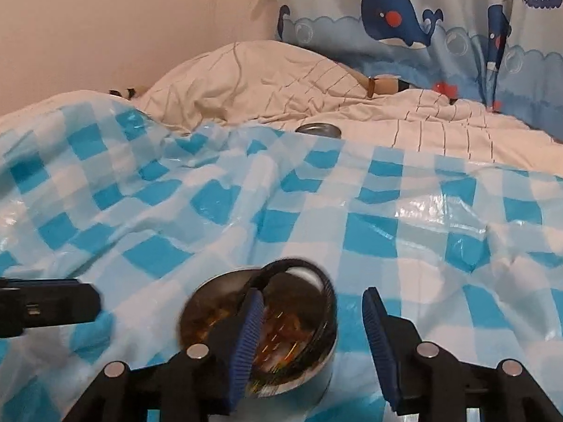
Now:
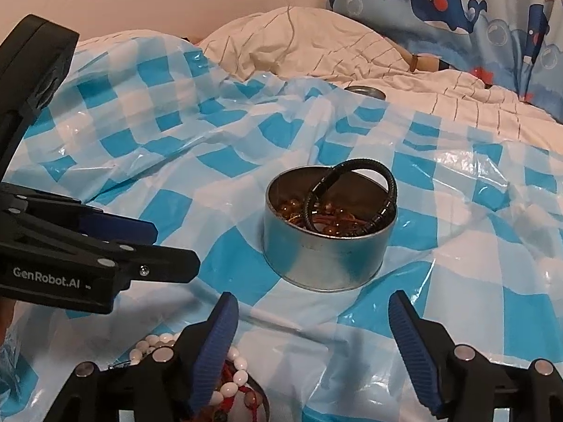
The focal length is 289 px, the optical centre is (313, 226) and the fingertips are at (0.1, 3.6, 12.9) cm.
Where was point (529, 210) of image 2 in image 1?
[514, 266]
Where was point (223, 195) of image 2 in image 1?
[145, 312]
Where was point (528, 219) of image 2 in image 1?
[513, 279]
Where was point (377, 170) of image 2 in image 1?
[310, 268]
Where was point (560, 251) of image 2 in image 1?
[554, 322]
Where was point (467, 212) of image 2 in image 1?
[438, 281]
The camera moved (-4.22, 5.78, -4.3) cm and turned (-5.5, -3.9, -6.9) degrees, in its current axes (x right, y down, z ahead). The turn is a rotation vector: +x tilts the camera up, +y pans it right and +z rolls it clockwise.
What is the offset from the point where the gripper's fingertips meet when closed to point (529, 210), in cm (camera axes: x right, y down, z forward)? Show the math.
In image 1: (514, 266)
Lens distortion: too large to triangulate
Estimated depth ≈ 24.9 cm
Right of the camera ≈ 23.4 cm
Down from the camera ≈ -1.8 cm
From the fingertips = (right, down, depth) - fingertips = (23.4, -1.8, 24.9) - (0.1, 3.6, 12.9) = (23.3, -5.4, 12.0) cm
If I closed now, would that point be between the fingertips? no
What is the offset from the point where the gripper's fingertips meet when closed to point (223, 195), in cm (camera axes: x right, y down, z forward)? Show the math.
In image 1: (145, 312)
Lens distortion: too large to triangulate
Estimated depth ≈ 23.9 cm
Right of the camera ≈ -7.7 cm
Down from the camera ≈ -2.6 cm
From the fingertips = (right, down, depth) - fingertips = (-7.7, -2.6, 23.9) - (0.1, 3.6, 12.9) = (-7.8, -6.2, 11.0) cm
If I closed now, would that point be between the fingertips? no
